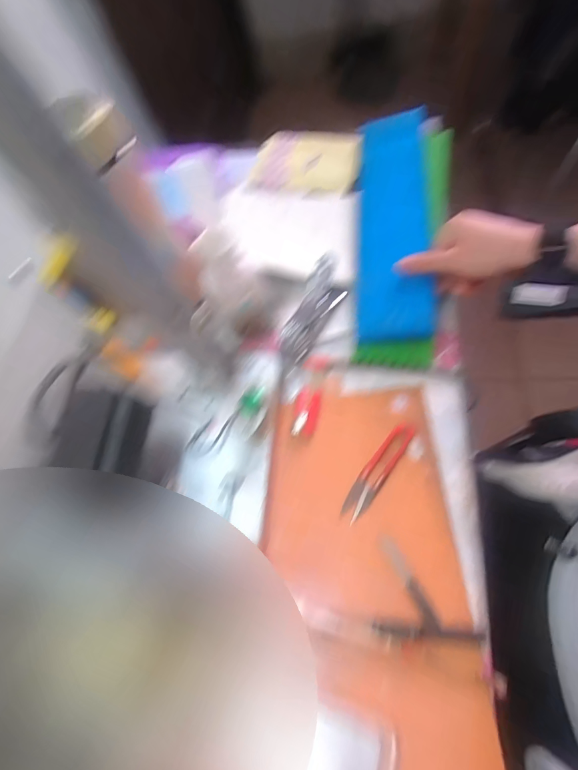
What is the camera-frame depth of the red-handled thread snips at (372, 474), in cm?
36.5
